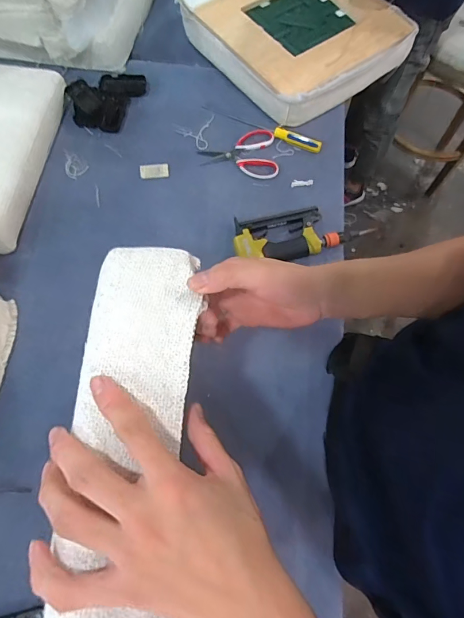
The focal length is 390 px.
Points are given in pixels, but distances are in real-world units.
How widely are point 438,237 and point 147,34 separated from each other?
1.433 m

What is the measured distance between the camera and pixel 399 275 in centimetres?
38.6

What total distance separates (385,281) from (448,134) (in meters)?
1.796

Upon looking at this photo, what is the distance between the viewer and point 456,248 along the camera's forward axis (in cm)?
40.2

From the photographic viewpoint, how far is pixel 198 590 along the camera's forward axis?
0.258m

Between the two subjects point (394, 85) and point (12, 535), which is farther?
point (394, 85)

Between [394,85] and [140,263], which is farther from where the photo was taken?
[394,85]

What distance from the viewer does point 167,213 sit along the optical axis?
0.870 m

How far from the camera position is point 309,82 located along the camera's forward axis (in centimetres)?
83.8

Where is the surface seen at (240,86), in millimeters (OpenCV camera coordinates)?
(23, -560, 922)

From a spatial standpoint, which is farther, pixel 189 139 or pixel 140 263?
pixel 189 139

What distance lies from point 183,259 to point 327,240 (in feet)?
1.621

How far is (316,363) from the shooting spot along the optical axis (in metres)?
0.724

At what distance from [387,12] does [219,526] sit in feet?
3.833

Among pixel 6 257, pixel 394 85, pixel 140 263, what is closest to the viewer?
pixel 140 263

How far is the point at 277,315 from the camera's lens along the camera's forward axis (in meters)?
0.392

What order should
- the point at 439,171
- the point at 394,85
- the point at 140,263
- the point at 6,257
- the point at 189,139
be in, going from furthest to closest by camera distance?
the point at 439,171, the point at 394,85, the point at 189,139, the point at 6,257, the point at 140,263

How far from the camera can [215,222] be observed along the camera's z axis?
854 millimetres

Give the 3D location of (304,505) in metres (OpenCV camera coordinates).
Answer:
(0.123, 0.321, 0.677)

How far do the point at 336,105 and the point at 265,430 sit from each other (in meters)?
0.740

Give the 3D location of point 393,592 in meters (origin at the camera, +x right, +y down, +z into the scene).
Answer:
(0.164, 0.284, 0.417)

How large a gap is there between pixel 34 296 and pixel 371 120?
116.4cm

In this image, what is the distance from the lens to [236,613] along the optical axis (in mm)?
254
